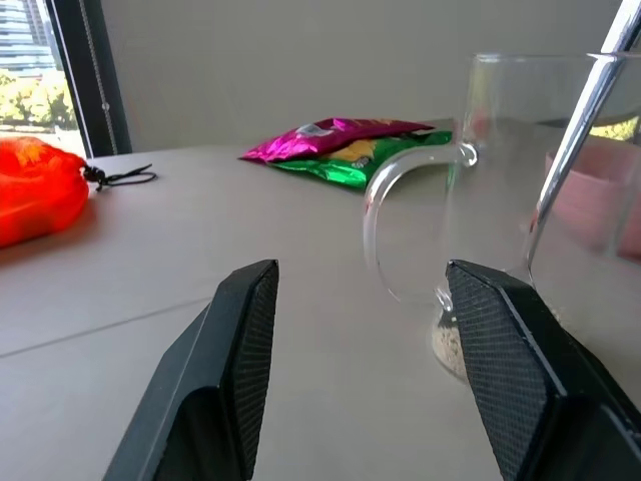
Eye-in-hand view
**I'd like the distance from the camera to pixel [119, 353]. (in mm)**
178 mm.

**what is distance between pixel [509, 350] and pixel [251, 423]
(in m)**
0.047 m.

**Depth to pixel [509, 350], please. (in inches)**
2.7 in.

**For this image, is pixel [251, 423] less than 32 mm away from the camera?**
No.

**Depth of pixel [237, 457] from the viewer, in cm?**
6.6 cm.

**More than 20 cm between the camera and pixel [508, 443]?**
No.

